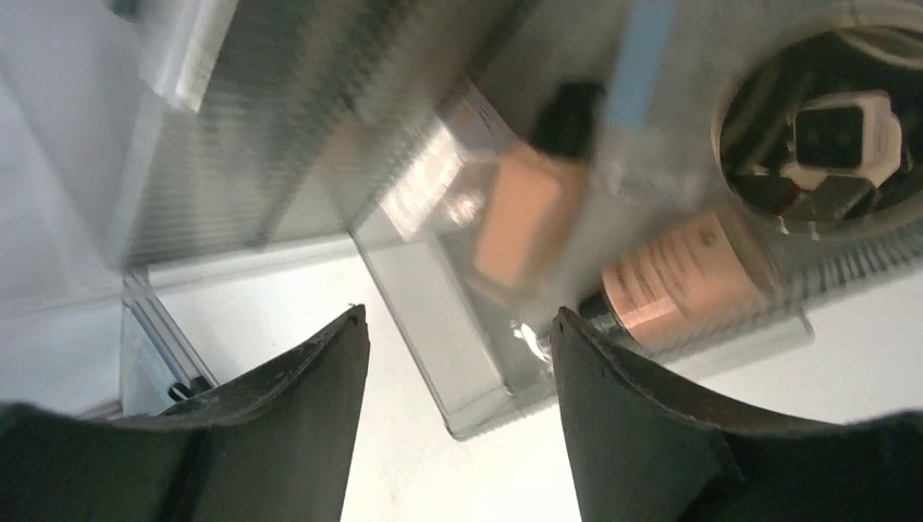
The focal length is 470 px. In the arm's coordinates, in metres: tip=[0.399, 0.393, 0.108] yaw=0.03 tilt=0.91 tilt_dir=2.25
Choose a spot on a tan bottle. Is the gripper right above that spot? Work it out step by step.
Tan bottle: at (543, 171)
Going straight down, the gripper lands at: (583, 264)
Error right in the image ≈ -0.002 m
Error up in the image ≈ 0.043 m
Image right, in the arm's axes = (cos(yaw), sin(yaw)) = (cos(0.03), sin(0.03)) = (1.000, 0.030)
Image up, in the arm's axes = (-sin(yaw), cos(yaw)) = (-0.030, 1.000)
Move = error right × image right + error up × image up = -0.002 × (1.000, 0.030) + 0.043 × (-0.030, 1.000) = (-0.003, 0.043) m
Goal = tip + move = (0.399, 0.393) + (-0.003, 0.043) = (0.396, 0.436) m
Distance to move = √((-0.003)² + 0.043²) = 0.043 m
Lined up (within 0.02 m)? 0.043 ≥ 0.02, so no
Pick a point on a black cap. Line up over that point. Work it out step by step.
Black cap: at (565, 124)
Going straight down, the gripper lands at: (583, 264)
Error right in the image ≈ 0.000 m
Error up in the image ≈ 0.062 m
Image right, in the arm's axes = (cos(yaw), sin(yaw)) = (cos(0.03), sin(0.03)) = (1.000, 0.030)
Image up, in the arm's axes = (-sin(yaw), cos(yaw)) = (-0.030, 1.000)
Move = error right × image right + error up × image up = 0.000 × (1.000, 0.030) + 0.062 × (-0.030, 1.000) = (-0.002, 0.062) m
Goal = tip + move = (0.399, 0.393) + (-0.002, 0.062) = (0.397, 0.455) m
Distance to move = √((-0.002)² + 0.062²) = 0.062 m
Lined up already (within 0.02 m)? 0.062 ≥ 0.02, so no
